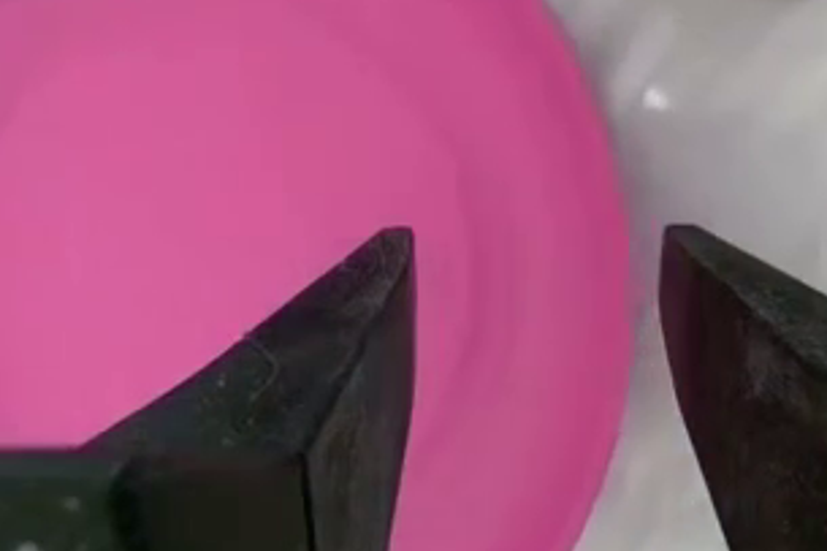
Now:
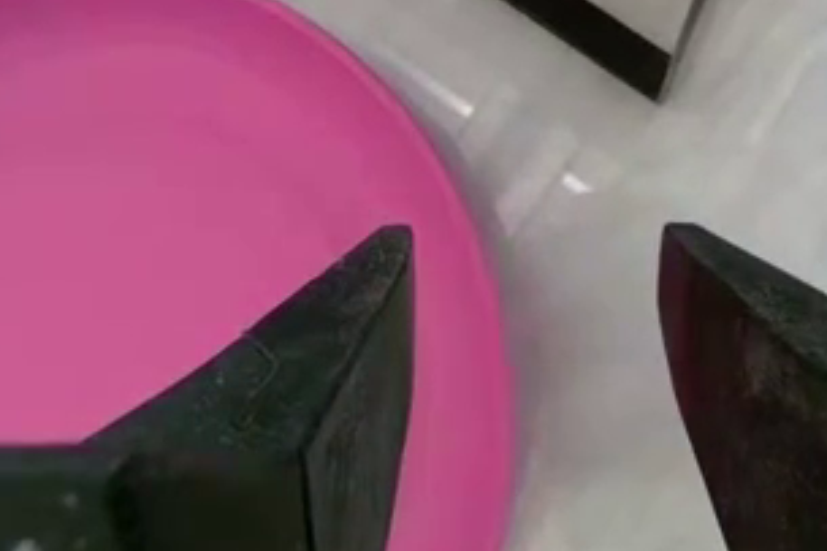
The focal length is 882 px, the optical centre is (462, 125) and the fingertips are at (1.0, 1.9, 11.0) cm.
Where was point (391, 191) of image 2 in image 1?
[509, 74]
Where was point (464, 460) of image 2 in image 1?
[573, 367]
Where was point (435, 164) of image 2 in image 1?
[560, 50]
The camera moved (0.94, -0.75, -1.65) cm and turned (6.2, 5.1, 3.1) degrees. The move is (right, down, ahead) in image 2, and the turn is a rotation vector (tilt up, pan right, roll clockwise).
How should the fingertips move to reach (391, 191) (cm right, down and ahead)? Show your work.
Same point in image 1: (509, 74)
Lens distortion: small
Without the rotation = (509, 74) rotated by (-6.2, -5.1, -3.1) degrees = (430, 169)
Parallax in x = 430 - 391 = 39 px
Pixels from centre = 430 - 462 = -32 px
Depth = (focal length * move right - pixels from centre * move ahead) / parallax = (882 * 0.94 - (-32) * (-1.65)) / 39 = (829.08 - 52.8) / 39 = 776.28 / 39 = 19.9 cm
Right of the camera = (x - centre x) * depth / focal length = (391 - 462) * 19.9 / 882 = -1.6 cm
Down from the camera = (y - centre y) * depth / focal length = (191 - 125) * 19.9 / 882 = 1.5 cm
Offset = (right, down, depth) - fingertips = (-1.6, 1.5, 19.9) - (1.0, 1.9, 11.0) = (-2.6, -0.4, 8.9) cm
If I closed now, would that point be between the fingertips? no
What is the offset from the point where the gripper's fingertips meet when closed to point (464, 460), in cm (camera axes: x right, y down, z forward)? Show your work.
Same point in image 1: (573, 367)
Lens distortion: small
Without the rotation = (573, 367) rotated by (-6.2, -5.1, -3.1) degrees = (512, 466)
Parallax in x = 512 - 464 = 48 px
Pixels from centre = 512 - 462 = 50 px
Depth = (focal length * move right - pixels from centre * move ahead) / parallax = (882 * 0.94 - 50 * (-1.65)) / 48 = (829.08 - (-82.5)) / 48 = 911.58 / 48 = 19.0 cm
Right of the camera = (x - centre x) * depth / focal length = (464 - 462) * 19.0 / 882 = 0.0 cm
Down from the camera = (y - centre y) * depth / focal length = (460 - 125) * 19.0 / 882 = 7.2 cm
Offset = (right, down, depth) - fingertips = (0.0, 7.2, 19.0) - (1.0, 1.9, 11.0) = (-1.0, 5.3, 8.0) cm
If I closed now, would that point be between the fingertips? no
